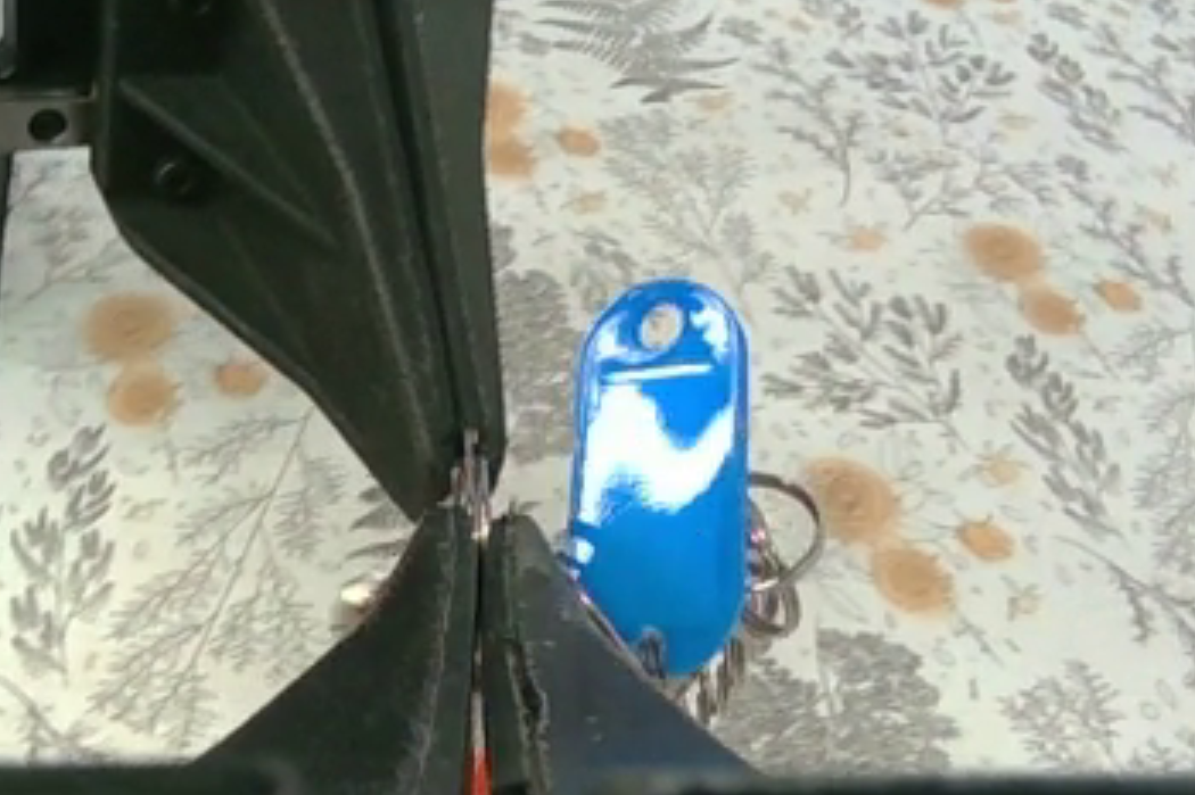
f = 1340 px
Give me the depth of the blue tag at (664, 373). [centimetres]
About 15.8 centimetres from the camera.
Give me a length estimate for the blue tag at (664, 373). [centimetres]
4.4 centimetres.
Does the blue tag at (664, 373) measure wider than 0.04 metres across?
no
